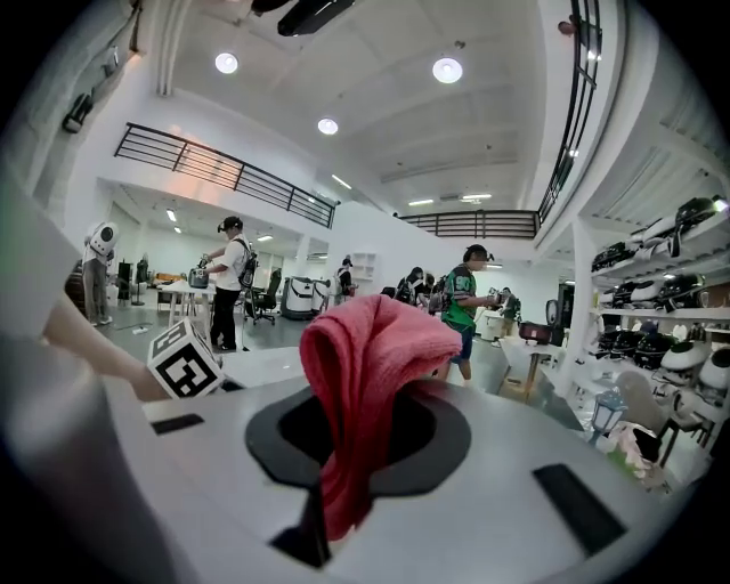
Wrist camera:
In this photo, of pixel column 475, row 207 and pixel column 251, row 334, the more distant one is pixel column 475, row 207.
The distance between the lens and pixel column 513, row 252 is 11.4 ft.
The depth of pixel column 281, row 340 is 8.0 ft.
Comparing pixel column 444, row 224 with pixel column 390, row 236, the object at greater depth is pixel column 444, row 224.
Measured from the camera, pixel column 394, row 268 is 12.1 ft away.
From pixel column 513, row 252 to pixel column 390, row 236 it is 10.4 ft.
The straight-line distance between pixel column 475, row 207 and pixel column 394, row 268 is 18.6 ft.
